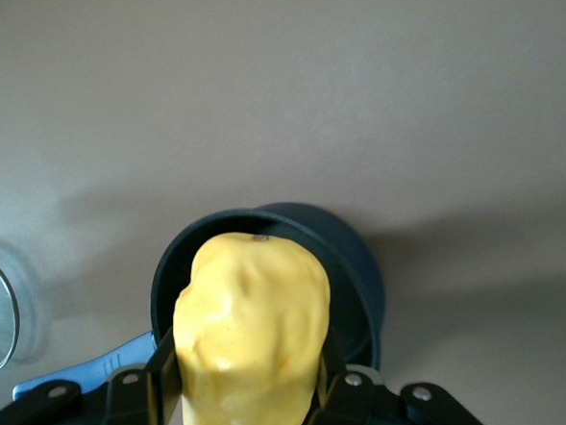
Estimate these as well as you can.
**I want to know how far the spot at pixel (471, 46) is from the camera. Answer in meters. Answer in JSON.**
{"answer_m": 0.256}

**How far does the spot at pixel (126, 351) lie from the point of view of this shot, in meters? Answer in JSON.**
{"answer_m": 0.307}

**How far from the camera would you say the spot at pixel (562, 78) is, in meters? Answer in JSON.**
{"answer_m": 0.240}

